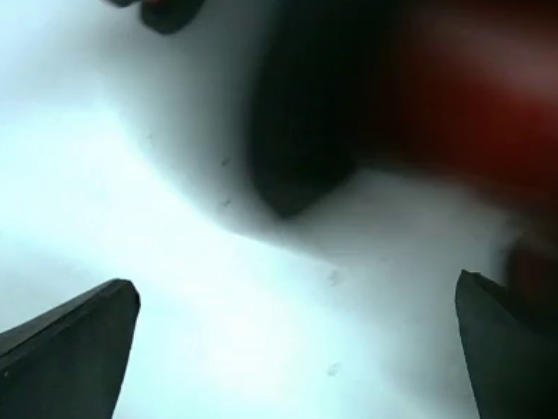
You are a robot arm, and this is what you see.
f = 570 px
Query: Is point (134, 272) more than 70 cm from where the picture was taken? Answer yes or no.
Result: No
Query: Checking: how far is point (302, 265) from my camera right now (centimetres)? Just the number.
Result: 29.8
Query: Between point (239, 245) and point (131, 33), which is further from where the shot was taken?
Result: point (131, 33)
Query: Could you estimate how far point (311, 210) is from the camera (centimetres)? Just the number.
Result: 30.4
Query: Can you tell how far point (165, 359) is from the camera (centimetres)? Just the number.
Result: 33.3
